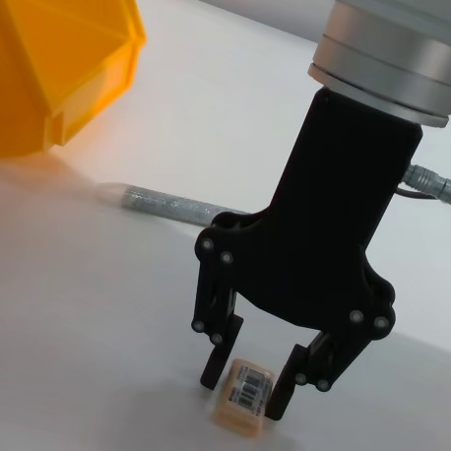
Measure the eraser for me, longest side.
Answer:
3.4 cm
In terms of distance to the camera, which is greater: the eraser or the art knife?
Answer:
the art knife
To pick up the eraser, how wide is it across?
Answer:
2.2 cm
